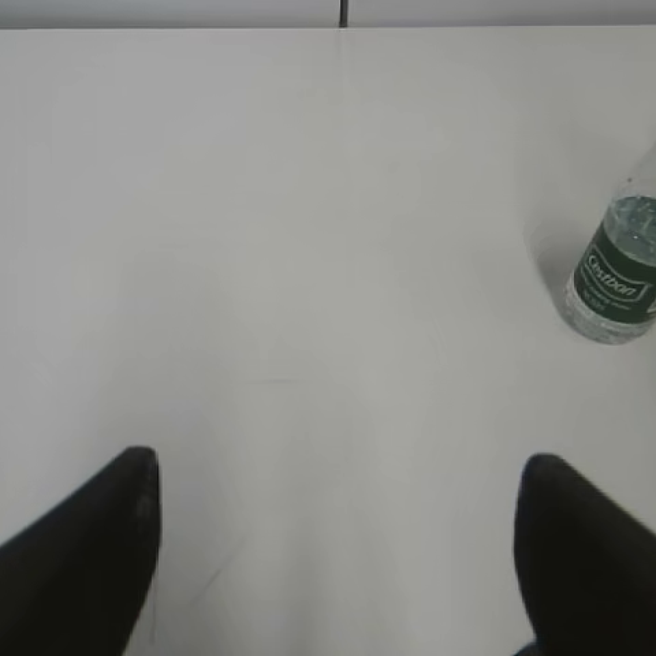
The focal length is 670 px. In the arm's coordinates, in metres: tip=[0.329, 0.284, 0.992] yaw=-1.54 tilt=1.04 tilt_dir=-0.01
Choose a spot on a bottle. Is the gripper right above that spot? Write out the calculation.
Bottle: pixel (641, 246)
Spot straight below the gripper: below the image
Error right in the image ~ 0.178 m
Error up in the image ~ 0.217 m
Image right, in the arm's axes = (cos(yaw), sin(yaw)) = (cos(-1.54), sin(-1.54)) = (0.031, -1.000)
Image up, in the arm's axes = (-sin(yaw), cos(yaw)) = (1.000, 0.031)
Move = error right * image right + error up * image up = 0.178 * (0.031, -1.000) + 0.217 * (1.000, 0.031) = (0.223, -0.171) m
New position = tip + move = (0.329, 0.284) + (0.223, -0.171) = (0.552, 0.113) m
Distance to move = sqrt(0.223**2 + (-0.171)**2) = 0.281 m
Lined up (within 0.02 m)? 0.281 >= 0.02, so no
